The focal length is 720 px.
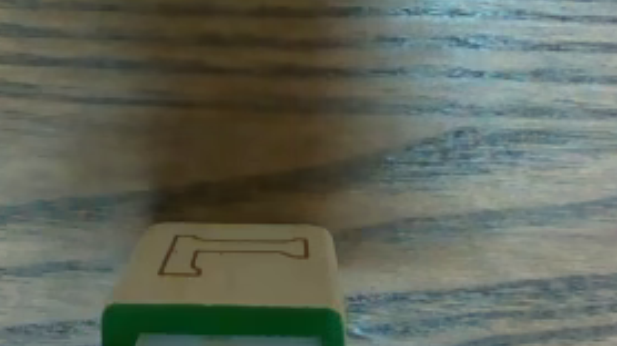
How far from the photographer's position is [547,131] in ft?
0.375

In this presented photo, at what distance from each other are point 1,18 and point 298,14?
0.154 ft

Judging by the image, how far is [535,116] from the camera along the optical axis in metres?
0.114

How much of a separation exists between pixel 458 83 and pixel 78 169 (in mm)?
62

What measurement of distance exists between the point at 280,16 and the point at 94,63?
0.030 m

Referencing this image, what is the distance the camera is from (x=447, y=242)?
11.8cm

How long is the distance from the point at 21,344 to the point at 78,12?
5.7 cm

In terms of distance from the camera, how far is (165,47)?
0.110 m

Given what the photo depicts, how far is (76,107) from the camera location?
112mm

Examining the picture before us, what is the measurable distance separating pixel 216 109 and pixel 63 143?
0.025 metres

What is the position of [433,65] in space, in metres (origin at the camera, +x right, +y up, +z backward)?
(0.019, 0.017, -0.112)

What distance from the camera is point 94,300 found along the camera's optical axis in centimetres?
11.9

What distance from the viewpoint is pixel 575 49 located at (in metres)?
0.112

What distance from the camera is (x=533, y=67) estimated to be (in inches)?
4.41

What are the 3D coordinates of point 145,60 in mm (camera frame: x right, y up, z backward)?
(-26, 18, -111)

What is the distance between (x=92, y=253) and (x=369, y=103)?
51mm

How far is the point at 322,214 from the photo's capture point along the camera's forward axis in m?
0.116

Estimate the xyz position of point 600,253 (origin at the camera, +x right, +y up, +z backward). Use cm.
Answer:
(4.6, -1.3, -11.9)
